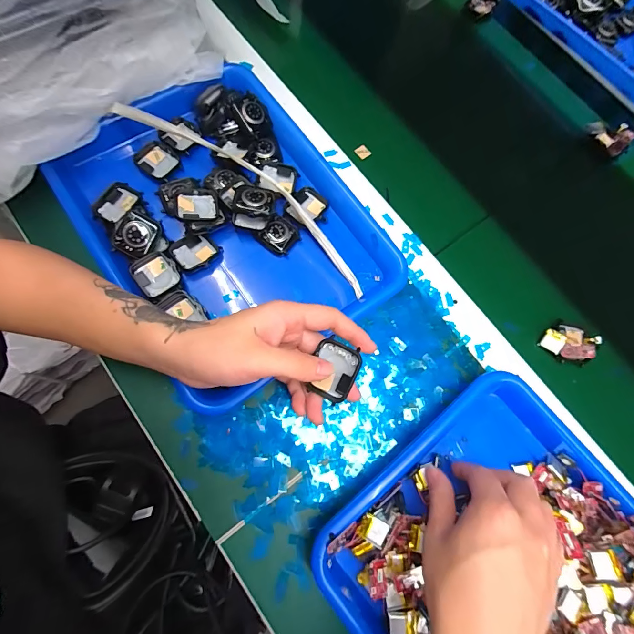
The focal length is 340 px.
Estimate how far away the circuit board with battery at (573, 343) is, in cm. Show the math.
Edges: (542, 335), (596, 355)
Real size ≈ 6.1 cm
Size in the image = sqrt((596 - 542)^2 + (355 - 335)^2) = 58 px
Distance from the camera = focal length * real size / size in the image = 340 * 6.1 / 58 = 35.8 cm
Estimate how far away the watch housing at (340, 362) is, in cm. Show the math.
Edges: (346, 345), (323, 399)
Real size ≈ 4.7 cm
Size in the image = sqrt((346 - 323)^2 + (399 - 345)^2) = 59 px
Distance from the camera = focal length * real size / size in the image = 340 * 4.7 / 59 = 27.1 cm
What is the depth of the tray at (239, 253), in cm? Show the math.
Edges: (94, 139), (261, 383)
Real size ≈ 32.0 cm
Size in the image = sqrt((261 - 94)^2 + (383 - 139)^2) = 296 px
Distance from the camera = focal length * real size / size in the image = 340 * 32.0 / 296 = 36.8 cm
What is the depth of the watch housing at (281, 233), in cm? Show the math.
Edges: (290, 222), (266, 249)
Real size ≈ 3.7 cm
Size in the image = sqrt((290 - 266)^2 + (249 - 222)^2) = 36 px
Distance from the camera = focal length * real size / size in the image = 340 * 3.7 / 36 = 34.9 cm
